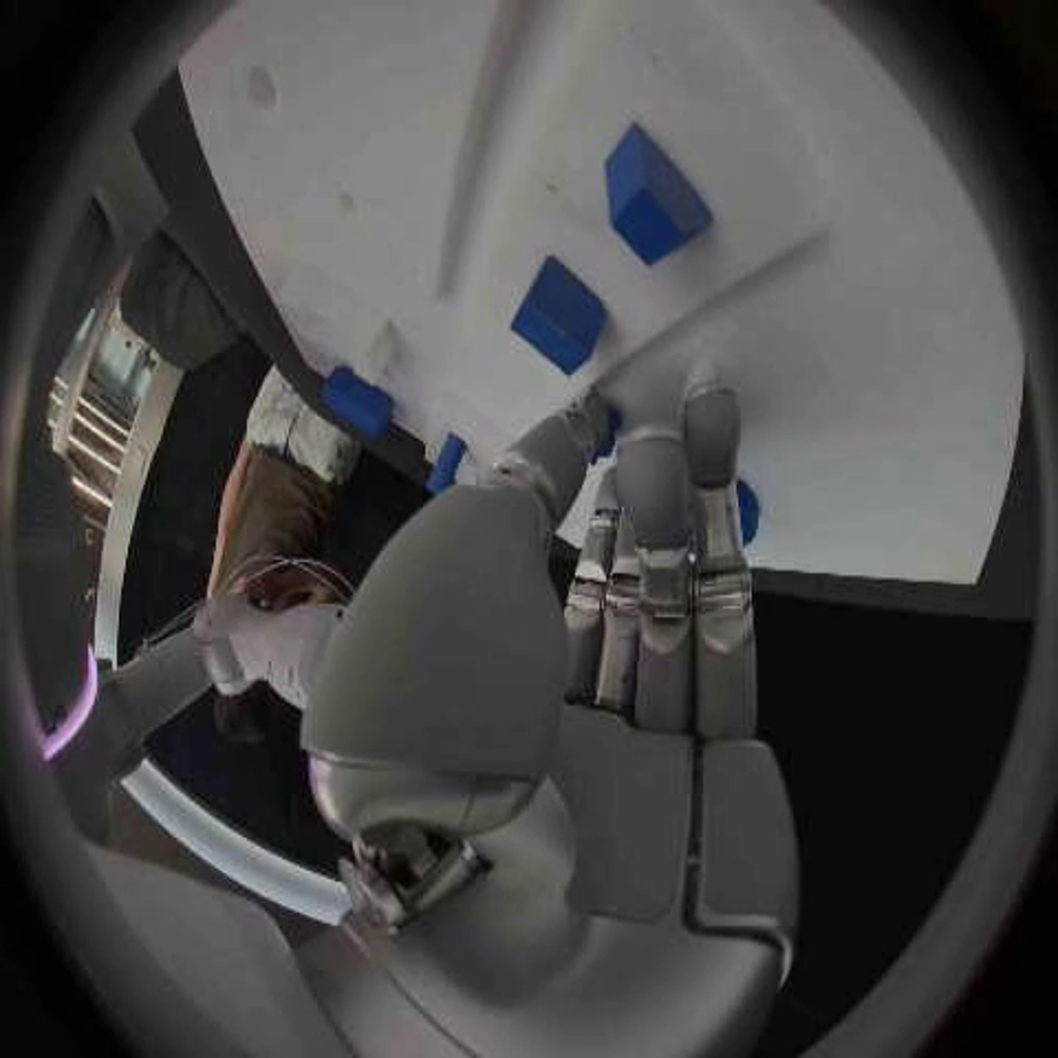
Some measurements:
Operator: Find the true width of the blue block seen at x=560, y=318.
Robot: 0.019 m
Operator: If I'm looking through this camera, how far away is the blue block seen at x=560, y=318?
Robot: 0.067 m
